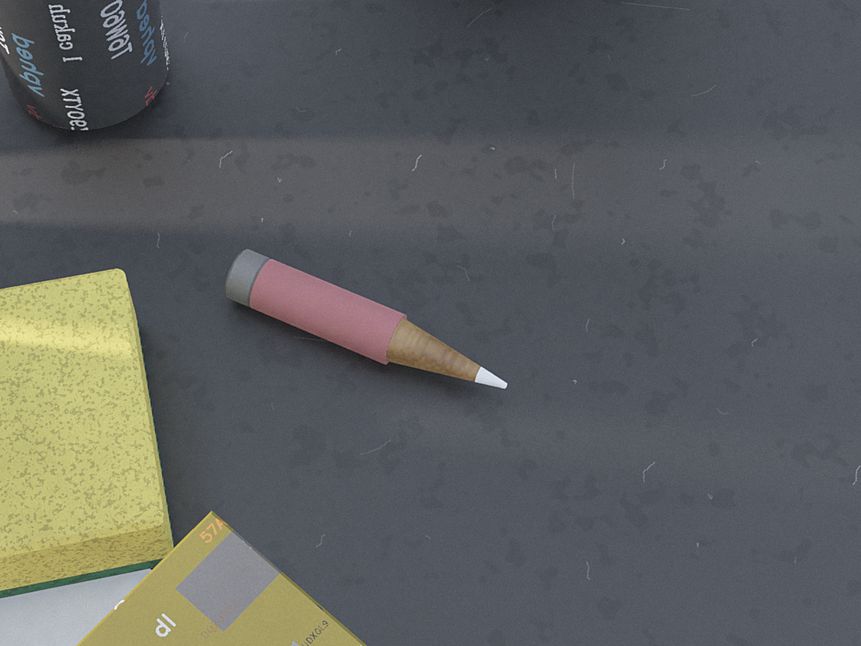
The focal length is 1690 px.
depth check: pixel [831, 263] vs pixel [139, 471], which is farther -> Pixel [831, 263]
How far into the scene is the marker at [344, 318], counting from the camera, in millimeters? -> ~575 millimetres
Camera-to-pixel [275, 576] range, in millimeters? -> ~377 millimetres
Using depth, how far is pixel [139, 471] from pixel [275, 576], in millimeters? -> ~159 millimetres
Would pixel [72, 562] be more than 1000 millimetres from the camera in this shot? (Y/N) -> N
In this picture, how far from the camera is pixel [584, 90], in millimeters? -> ~644 millimetres
